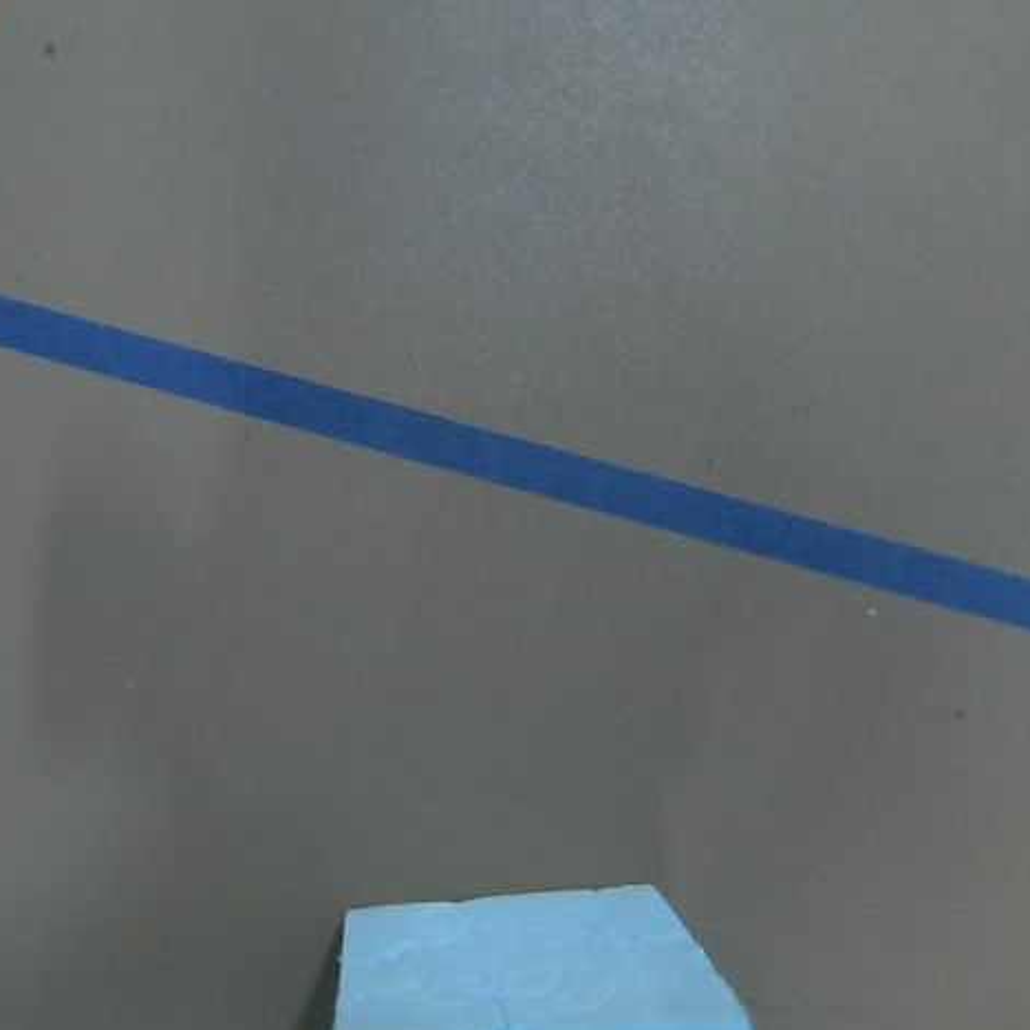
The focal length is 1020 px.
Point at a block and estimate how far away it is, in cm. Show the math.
Location: (576, 971)
Edges: (342, 971), (715, 971)
Apparent size = 715 - 342 = 373 px
Physical size ≈ 6.2 cm
Depth = focal length * physical size / apparent size = 1020 * 6.2 / 373 = 17.0 cm
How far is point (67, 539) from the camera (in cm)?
20.6
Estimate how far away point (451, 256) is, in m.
0.206
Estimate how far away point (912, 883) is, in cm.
20.5
